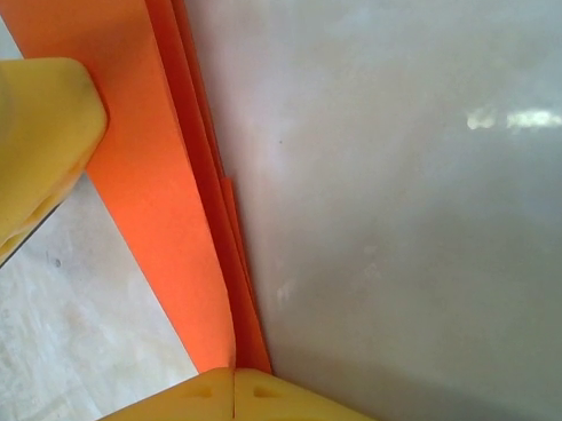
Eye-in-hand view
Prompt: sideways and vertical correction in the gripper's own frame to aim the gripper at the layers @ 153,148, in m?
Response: The gripper should go 0.016 m left and 0.047 m up.

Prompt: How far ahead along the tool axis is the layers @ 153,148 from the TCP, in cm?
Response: Approximately 1.8 cm.

